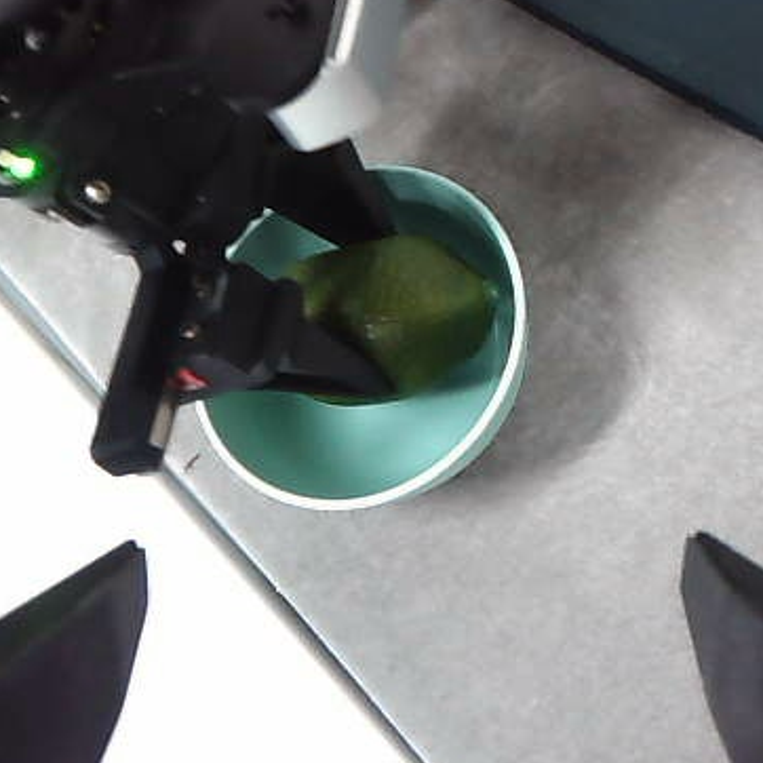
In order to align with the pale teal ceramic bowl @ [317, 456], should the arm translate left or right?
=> Left.
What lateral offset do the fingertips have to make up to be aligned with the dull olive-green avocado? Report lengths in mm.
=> Left by 7mm.
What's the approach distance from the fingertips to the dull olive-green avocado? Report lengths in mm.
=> 175mm.
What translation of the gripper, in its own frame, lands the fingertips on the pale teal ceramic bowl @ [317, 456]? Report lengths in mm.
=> Left by 36mm, down by 91mm, forward by 199mm.
